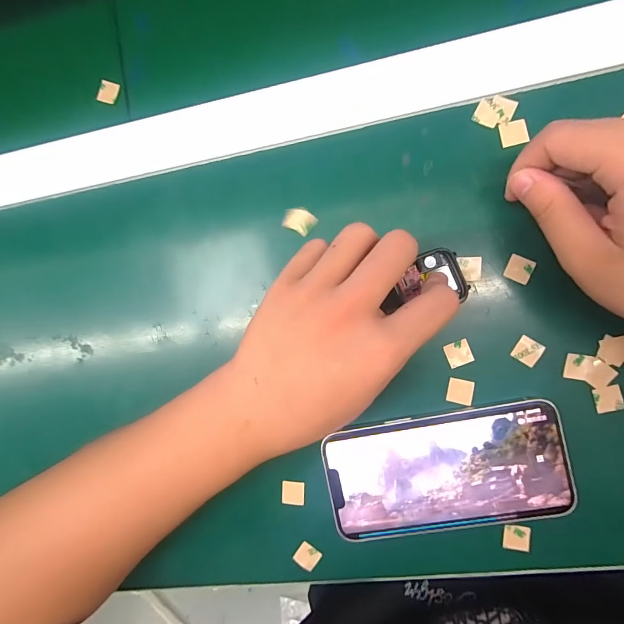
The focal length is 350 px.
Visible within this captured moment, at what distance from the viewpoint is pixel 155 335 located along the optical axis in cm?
25.4

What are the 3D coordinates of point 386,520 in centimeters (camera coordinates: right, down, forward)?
(4.7, 13.3, 22.5)

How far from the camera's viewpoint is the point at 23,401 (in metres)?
0.27

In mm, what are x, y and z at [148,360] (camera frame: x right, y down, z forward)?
(-118, 35, 255)

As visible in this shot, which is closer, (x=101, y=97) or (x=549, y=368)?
(x=549, y=368)

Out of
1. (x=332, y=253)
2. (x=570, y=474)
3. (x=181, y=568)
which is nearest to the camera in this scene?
(x=332, y=253)

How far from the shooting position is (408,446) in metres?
0.22

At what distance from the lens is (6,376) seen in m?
0.27

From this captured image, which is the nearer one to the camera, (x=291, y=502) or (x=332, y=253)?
(x=332, y=253)

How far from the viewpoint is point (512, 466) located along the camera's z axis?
21.6 centimetres

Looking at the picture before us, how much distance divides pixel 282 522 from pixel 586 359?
224 millimetres

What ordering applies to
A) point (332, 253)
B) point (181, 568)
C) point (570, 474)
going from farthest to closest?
point (181, 568)
point (570, 474)
point (332, 253)

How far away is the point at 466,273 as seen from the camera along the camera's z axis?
0.736 ft

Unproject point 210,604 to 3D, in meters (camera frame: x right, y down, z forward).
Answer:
(-0.310, 0.890, 1.076)

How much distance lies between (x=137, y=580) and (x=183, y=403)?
144 millimetres

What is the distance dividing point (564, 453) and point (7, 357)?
1.285 ft

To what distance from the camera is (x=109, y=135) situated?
32.87 inches

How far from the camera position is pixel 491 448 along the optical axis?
217 mm

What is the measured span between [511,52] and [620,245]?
0.65m

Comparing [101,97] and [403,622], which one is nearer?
[403,622]

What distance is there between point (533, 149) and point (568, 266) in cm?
6.3

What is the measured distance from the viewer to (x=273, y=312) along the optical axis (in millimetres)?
184

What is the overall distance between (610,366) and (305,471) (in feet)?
0.66
